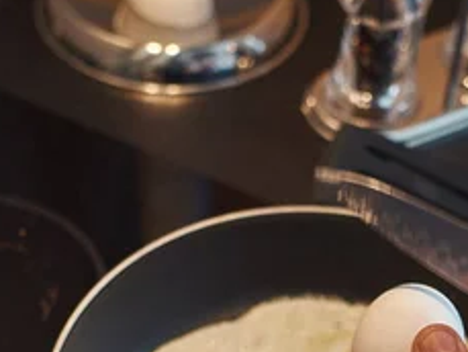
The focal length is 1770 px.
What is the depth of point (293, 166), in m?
0.91
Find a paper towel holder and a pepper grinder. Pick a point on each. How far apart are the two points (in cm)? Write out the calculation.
Paper towel holder: at (162, 50), depth ≈ 93.9 cm
Pepper grinder: at (375, 39), depth ≈ 90.4 cm
Gap across the image ≈ 11.3 cm
Depth gap = 93.9 - 90.4 = 3.5 cm
Total distance = sqrt(gap across the image^2 + depth gap^2) = sqrt(11.3^2 + 3.5^2) = 11.8 cm
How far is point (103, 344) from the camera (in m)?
0.81
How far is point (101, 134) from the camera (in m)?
0.92
